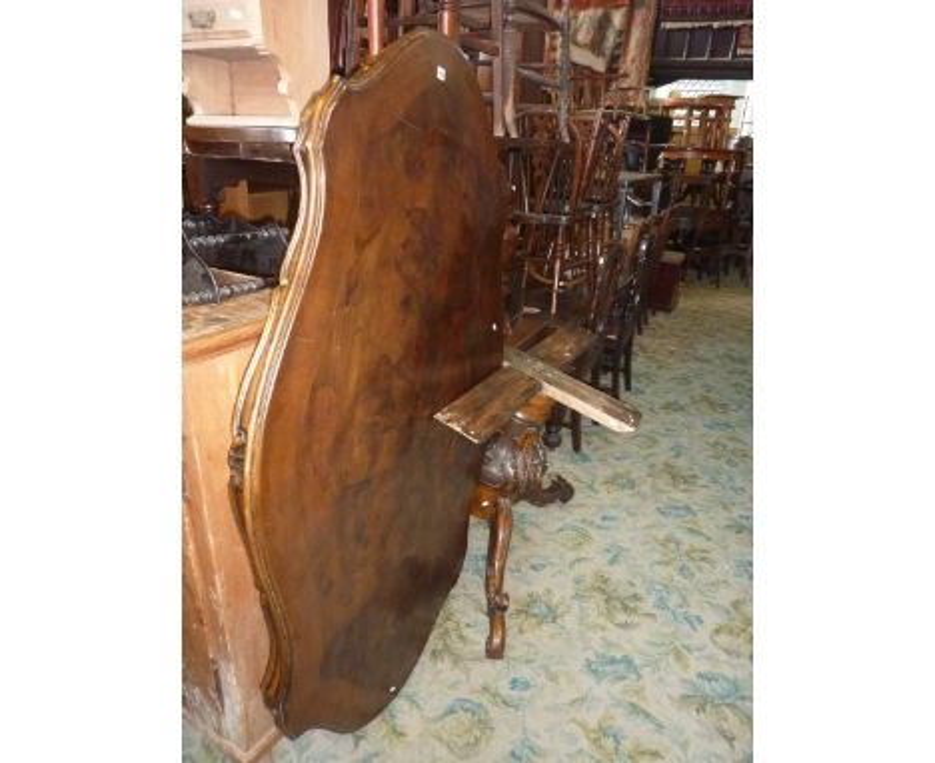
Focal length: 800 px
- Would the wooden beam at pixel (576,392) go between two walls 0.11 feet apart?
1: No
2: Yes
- 1
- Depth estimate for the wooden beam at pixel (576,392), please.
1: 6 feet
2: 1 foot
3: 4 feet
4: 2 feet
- 1
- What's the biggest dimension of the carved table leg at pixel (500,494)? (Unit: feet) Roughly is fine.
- 2 feet.
